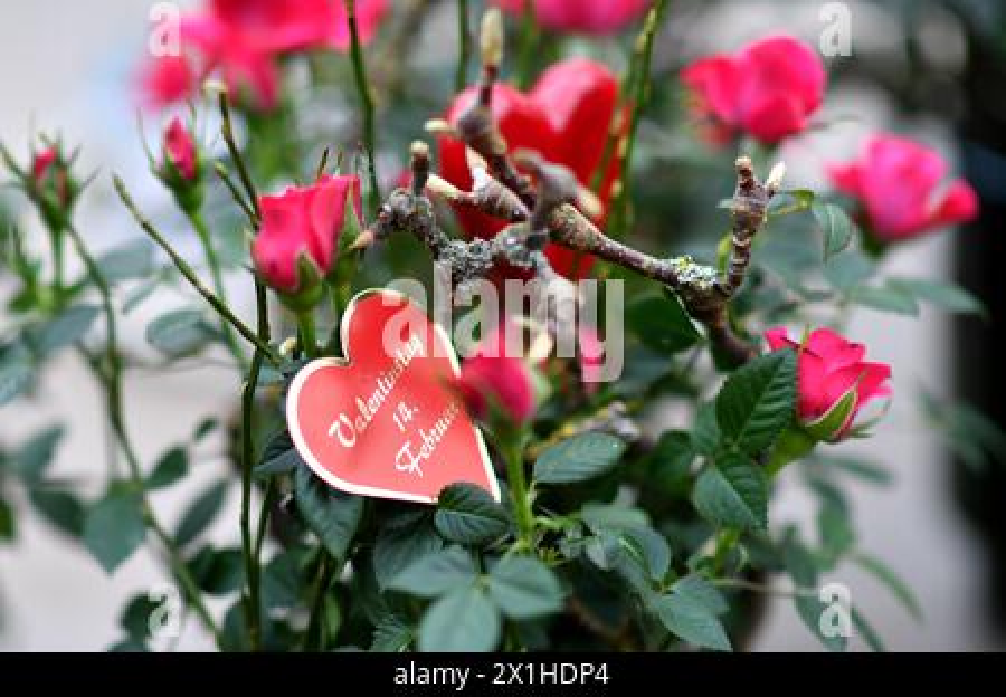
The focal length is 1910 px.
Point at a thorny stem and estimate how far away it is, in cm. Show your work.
Location: (124, 430)
Edges: (70, 224), (217, 644)
Size in pixels = √((217 - 70)² + (644 - 224)²) = 445 px
Real size ≈ 13.3 cm
Depth = focal length × real size / size in pixels = 1910 × 13.3 / 445 = 57.1 cm
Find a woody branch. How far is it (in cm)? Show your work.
Location: (562, 217)
Edges: (414, 164), (745, 275)
Size in pixels = √((745 - 414)² + (275 - 164)²) = 349 px
Real size ≈ 8.0 cm
Depth = focal length × real size / size in pixels = 1910 × 8.0 / 349 = 43.8 cm
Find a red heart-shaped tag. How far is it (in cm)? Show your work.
Location: (387, 407)
Edges: (345, 313), (432, 501)
Size in pixels = √((432 - 345)² + (501 - 313)²) = 207 px
Real size ≈ 5.0 cm
Depth = focal length × real size / size in pixels = 1910 × 5.0 / 207 = 46.1 cm
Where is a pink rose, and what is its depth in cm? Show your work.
Location: (904, 188)
Edges: (830, 166), (975, 215)
Size in pixels = √((975 - 830)² + (215 - 166)²) = 153 px
Real size ≈ 4.7 cm
Depth = focal length × real size / size in pixels = 1910 × 4.7 / 153 = 58.7 cm
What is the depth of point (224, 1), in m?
0.69
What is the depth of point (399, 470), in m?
0.46
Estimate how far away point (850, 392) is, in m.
0.46
